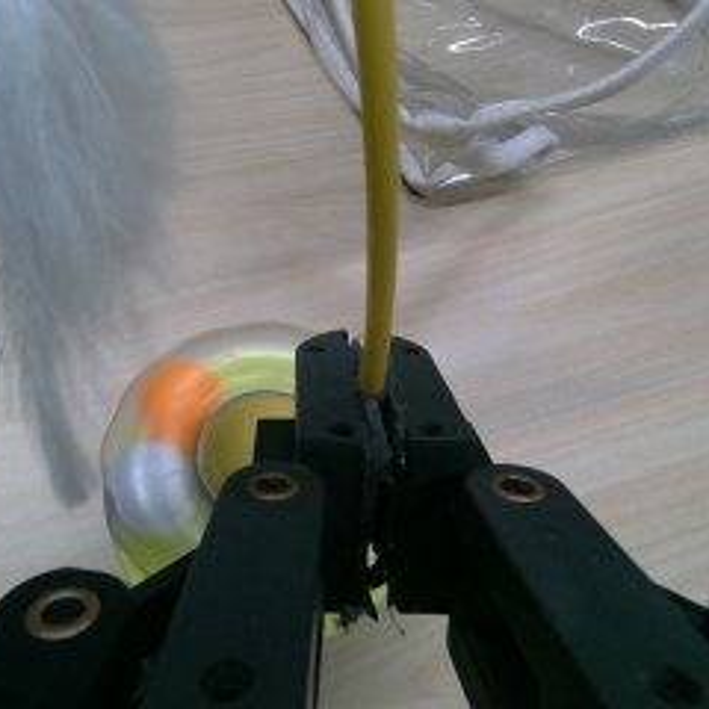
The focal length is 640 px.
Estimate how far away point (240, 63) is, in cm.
33.4
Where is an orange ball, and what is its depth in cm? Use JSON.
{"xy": [181, 394], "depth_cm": 17.0}
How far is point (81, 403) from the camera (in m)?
0.23
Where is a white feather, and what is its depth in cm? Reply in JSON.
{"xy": [42, 116], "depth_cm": 29.6}
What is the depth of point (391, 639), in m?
0.20
